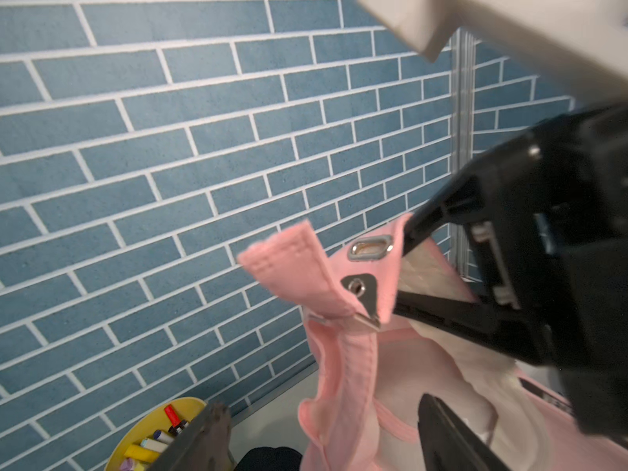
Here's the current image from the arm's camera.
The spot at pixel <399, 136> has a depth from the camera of five hundred sixty-seven millimetres.
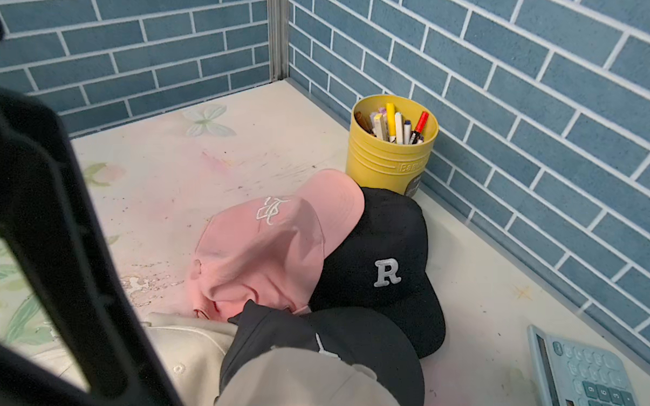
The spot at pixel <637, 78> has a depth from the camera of four hundred one millimetres.
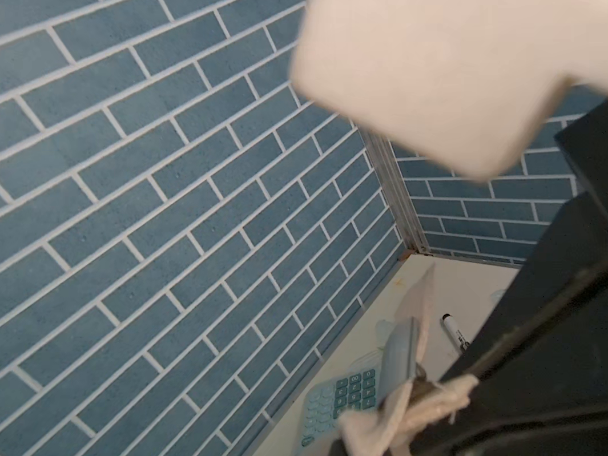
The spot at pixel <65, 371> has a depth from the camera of four hundred seventy-one millimetres.
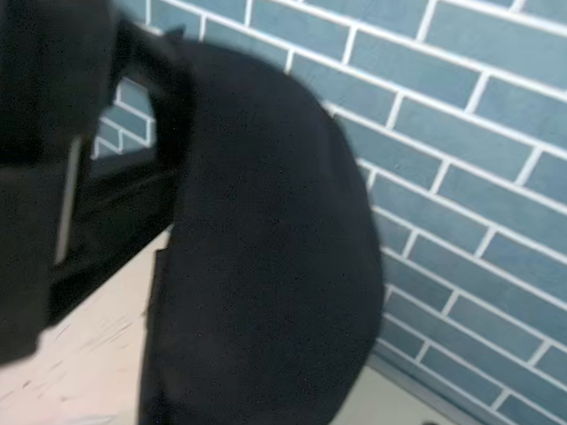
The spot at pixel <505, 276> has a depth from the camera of four hundred thirty-one millimetres.
